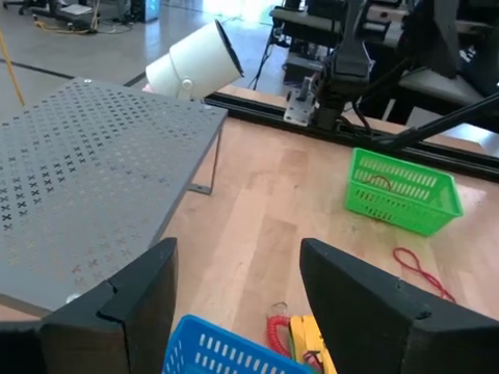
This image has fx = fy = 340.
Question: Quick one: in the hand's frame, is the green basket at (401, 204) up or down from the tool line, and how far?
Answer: down 12.3 centimeters

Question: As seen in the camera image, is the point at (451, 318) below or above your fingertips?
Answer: below

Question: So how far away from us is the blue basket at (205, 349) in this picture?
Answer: 29.2 centimeters

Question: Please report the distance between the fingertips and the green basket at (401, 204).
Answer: 44.5 centimeters

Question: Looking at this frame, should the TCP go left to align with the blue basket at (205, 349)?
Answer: yes

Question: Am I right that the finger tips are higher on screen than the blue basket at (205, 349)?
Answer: yes

